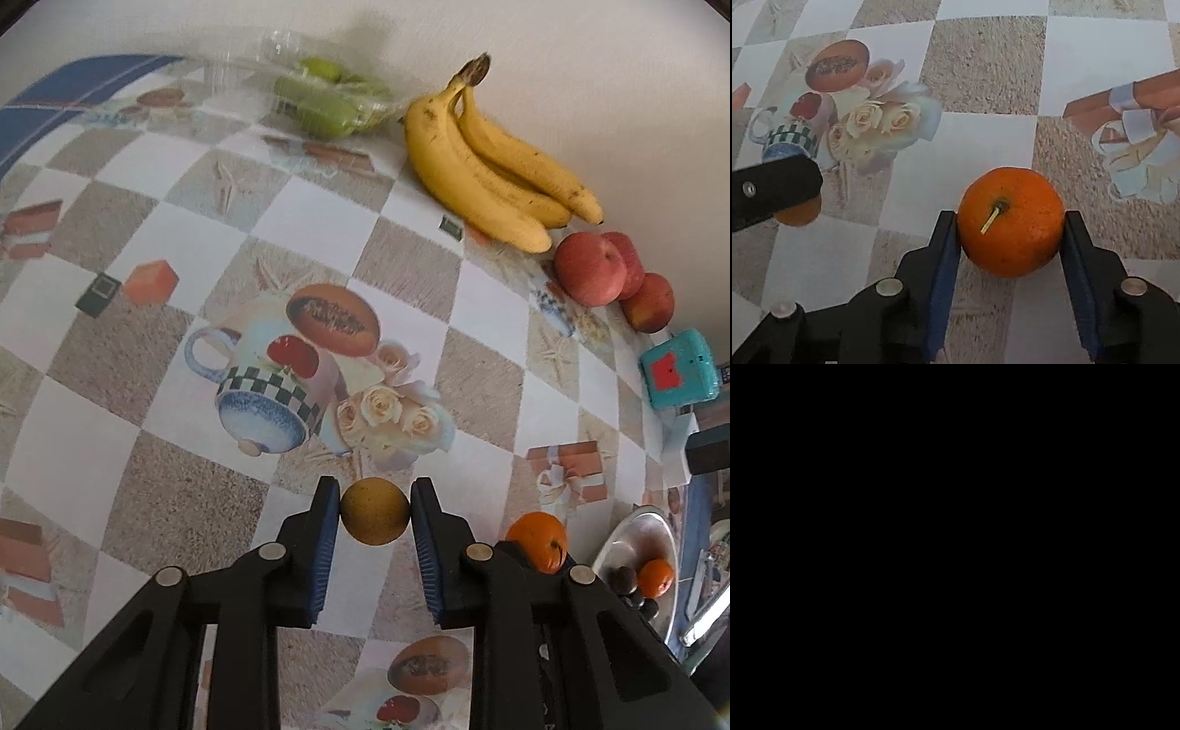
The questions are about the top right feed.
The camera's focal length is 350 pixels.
In terms of distance to the camera, which is greater: point (947, 75) or point (1163, 143)?
Point (947, 75).
is point (747, 43) nearer to camera compared to point (818, 42)
No.
I want the depth gap: how far behind point (749, 173) is point (926, 54), in inches?
3.3in.
Estimate depth: point (1004, 141). [inches]
6.1in.
Straight-line distance, point (1163, 143) to point (1004, 141), in inches?
2.8in.
